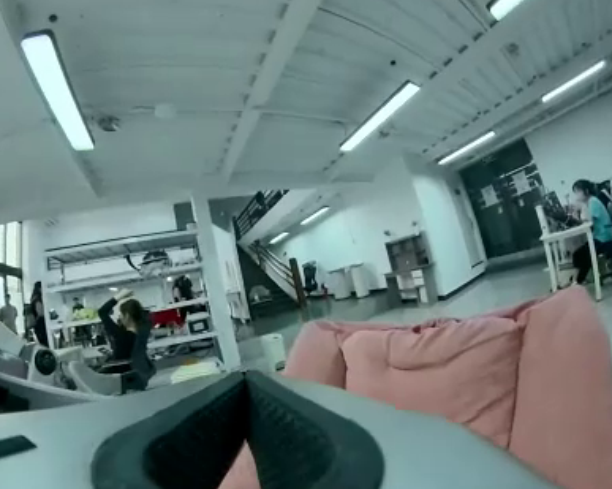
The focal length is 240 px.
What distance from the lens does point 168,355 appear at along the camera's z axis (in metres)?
2.551

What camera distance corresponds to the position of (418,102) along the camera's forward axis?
9.315ft

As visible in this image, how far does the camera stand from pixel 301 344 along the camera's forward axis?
0.564m

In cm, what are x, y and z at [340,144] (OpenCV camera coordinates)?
(47.9, -127.9, 303.2)

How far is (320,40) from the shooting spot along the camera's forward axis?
5.391ft

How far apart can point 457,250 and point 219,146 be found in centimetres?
453.7

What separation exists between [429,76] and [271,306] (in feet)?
15.248

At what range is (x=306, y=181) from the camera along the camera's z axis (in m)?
3.923

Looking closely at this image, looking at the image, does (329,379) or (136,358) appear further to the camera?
(136,358)

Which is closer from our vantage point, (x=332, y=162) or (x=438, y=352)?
(x=438, y=352)

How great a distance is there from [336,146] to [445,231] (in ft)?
8.745

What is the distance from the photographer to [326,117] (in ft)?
8.791

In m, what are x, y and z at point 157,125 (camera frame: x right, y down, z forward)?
(-1.335, -1.155, 1.822)

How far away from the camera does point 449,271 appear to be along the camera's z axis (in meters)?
4.233

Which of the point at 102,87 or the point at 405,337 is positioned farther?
the point at 102,87

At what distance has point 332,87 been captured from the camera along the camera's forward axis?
2.231 metres

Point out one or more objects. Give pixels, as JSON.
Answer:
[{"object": "sofa", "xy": [481, 377]}]

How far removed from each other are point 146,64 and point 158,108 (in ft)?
1.415
